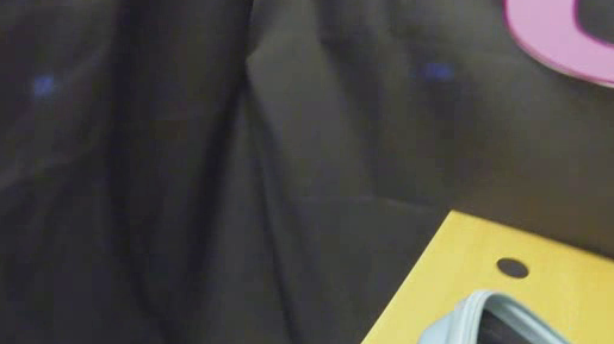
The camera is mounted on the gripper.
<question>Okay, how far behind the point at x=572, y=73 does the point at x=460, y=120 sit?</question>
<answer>13.9 centimetres.</answer>
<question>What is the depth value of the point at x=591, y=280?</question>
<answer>45.5 centimetres.</answer>
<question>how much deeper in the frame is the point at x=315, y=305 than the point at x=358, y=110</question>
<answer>18.8 centimetres.</answer>
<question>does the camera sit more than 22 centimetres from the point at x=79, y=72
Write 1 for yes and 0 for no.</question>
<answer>1</answer>
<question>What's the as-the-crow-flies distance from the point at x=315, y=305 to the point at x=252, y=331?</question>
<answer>18.2 centimetres.</answer>
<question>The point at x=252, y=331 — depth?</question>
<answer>75.1 centimetres.</answer>
